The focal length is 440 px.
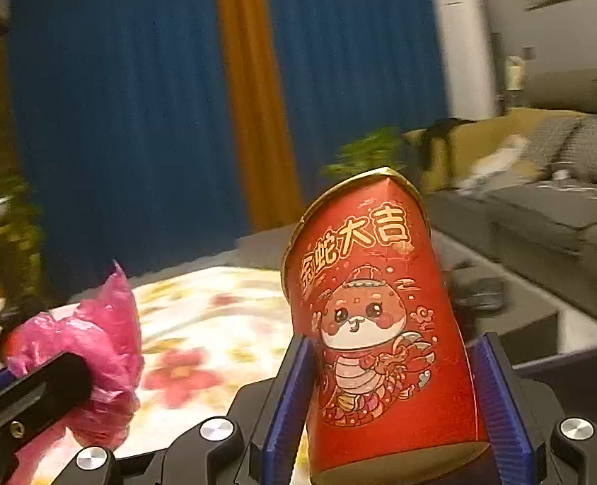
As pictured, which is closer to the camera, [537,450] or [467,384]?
[537,450]

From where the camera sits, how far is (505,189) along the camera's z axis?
1772mm

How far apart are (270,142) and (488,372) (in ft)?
9.899

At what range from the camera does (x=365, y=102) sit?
3.003 m

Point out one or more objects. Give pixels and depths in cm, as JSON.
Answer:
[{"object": "pink bag", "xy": [100, 345], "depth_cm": 14.1}, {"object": "red paper cup", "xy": [383, 338], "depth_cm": 10.2}]

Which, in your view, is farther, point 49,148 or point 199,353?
point 49,148

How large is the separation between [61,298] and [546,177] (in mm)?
3346

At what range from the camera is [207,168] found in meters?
3.001

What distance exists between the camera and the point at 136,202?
298.5 centimetres

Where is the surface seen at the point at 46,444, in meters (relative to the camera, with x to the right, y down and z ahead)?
(-0.085, 0.062, 0.112)

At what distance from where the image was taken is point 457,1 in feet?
8.545

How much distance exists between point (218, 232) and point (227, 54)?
1.256m

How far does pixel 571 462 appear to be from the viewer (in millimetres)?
58

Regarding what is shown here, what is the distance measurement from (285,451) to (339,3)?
325.1 cm

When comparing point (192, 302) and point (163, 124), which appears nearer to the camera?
point (192, 302)

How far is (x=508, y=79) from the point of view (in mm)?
2783

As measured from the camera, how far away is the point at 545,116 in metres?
2.067

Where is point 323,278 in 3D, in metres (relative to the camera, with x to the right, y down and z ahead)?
(0.007, 0.010, 0.119)
